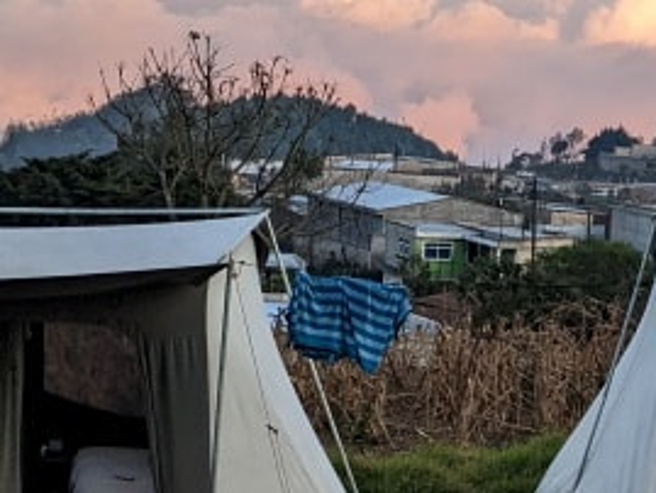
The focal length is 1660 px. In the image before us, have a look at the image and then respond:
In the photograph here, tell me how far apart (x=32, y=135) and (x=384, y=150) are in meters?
10.7

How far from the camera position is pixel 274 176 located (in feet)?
79.4

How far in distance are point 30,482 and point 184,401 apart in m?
1.33

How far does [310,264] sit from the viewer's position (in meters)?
23.9

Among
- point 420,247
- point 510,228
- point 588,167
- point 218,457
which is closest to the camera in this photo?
point 218,457

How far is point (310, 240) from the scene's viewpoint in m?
25.9

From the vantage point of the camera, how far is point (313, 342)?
32.4ft

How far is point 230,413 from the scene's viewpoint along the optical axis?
333 inches

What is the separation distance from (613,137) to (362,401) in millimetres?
44993

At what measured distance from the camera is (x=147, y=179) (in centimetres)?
2399

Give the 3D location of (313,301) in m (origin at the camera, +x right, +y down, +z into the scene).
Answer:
(-0.07, 0.32, 9.84)

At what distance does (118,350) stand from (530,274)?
34.4ft

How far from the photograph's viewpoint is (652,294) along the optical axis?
10106 millimetres

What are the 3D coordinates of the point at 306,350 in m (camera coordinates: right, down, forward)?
(-0.12, 0.61, 10.01)

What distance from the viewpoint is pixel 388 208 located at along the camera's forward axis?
1578 inches

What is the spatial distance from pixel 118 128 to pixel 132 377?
15.5 meters

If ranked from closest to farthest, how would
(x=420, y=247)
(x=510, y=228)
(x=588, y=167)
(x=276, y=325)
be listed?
1. (x=276, y=325)
2. (x=420, y=247)
3. (x=510, y=228)
4. (x=588, y=167)

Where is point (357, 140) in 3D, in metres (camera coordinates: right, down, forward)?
(0.87, -3.02, 47.95)

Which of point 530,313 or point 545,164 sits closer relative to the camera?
point 530,313

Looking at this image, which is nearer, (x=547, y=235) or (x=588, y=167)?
(x=547, y=235)

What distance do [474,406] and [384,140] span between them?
3953cm

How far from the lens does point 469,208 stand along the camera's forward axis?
41878mm

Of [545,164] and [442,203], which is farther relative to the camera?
[545,164]
